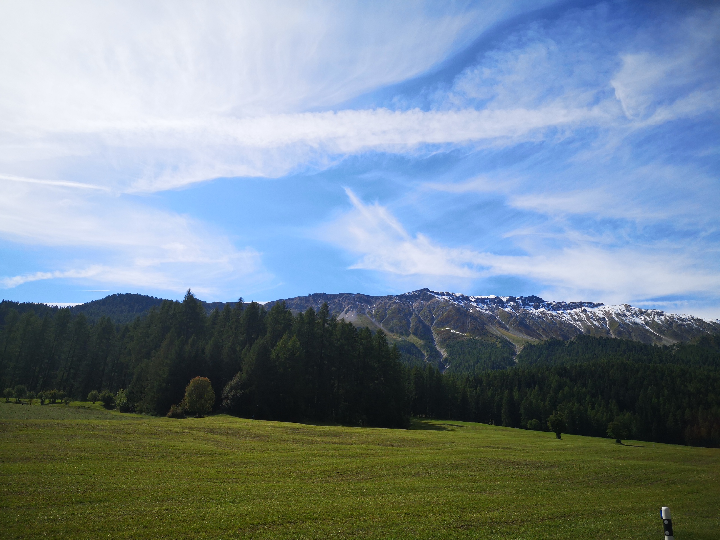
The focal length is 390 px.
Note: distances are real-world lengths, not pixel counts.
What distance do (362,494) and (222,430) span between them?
27737 millimetres

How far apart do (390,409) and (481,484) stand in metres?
58.2

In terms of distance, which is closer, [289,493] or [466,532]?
[466,532]

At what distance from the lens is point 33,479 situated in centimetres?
1838

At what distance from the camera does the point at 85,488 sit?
17.6 metres

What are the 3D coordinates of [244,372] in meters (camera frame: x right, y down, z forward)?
(-20.57, 18.17, 69.00)

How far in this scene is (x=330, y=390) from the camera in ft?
259

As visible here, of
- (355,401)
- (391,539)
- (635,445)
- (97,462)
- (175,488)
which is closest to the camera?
(391,539)

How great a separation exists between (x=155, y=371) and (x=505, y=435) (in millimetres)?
61546

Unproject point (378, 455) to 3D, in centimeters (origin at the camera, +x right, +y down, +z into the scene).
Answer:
(156, 1522, 3186)

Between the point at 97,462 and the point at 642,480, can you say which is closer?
the point at 97,462

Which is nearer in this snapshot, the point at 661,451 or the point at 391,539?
the point at 391,539

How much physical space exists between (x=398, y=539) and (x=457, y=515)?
442 centimetres

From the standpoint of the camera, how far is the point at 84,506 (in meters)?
15.4

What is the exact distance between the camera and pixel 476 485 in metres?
23.1

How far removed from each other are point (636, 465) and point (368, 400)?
5166 centimetres

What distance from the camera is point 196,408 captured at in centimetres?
6100

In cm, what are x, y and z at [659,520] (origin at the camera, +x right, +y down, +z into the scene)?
(1413, 1184, 1833)

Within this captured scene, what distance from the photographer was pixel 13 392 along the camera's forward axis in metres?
69.9

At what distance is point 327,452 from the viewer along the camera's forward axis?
31.9 m

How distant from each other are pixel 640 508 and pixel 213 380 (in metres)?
68.5

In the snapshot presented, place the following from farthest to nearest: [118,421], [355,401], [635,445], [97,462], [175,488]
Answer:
[355,401] > [635,445] > [118,421] > [97,462] > [175,488]

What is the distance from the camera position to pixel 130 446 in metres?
28.7
